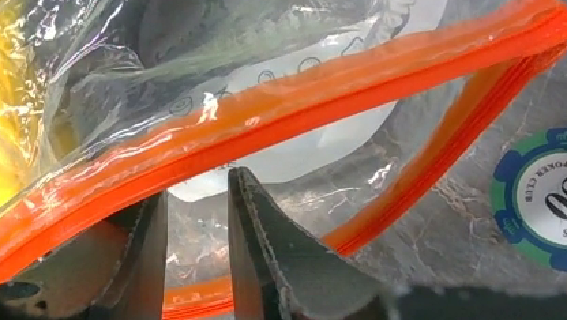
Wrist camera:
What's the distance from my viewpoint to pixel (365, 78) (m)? About 0.109 metres from the camera.
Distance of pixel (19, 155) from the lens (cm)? 15.8 centimetres or so.
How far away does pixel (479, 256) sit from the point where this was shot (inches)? Somewhere near 7.3 inches.
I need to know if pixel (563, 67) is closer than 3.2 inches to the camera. no
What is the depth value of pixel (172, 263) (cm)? Roughly 21.8 centimetres.
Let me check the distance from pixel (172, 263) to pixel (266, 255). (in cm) My estimate is 13.5 centimetres.
